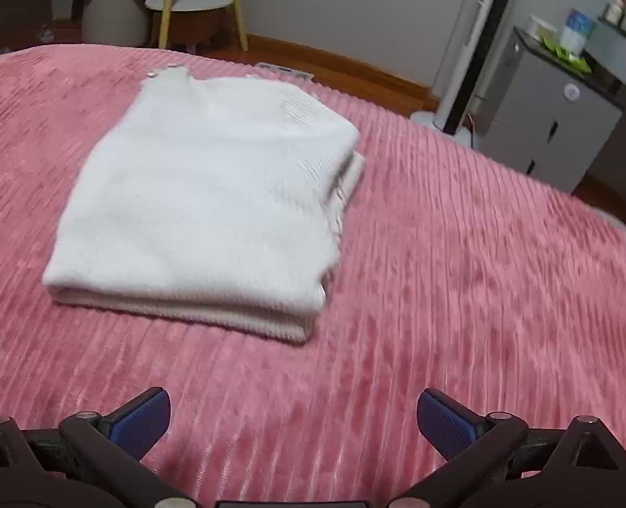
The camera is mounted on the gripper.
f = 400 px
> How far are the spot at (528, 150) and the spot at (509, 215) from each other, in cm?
107 cm
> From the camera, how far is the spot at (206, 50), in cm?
165 cm
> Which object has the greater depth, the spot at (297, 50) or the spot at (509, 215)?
the spot at (297, 50)
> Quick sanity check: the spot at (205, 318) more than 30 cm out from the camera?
no
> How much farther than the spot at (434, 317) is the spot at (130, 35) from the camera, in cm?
124 cm
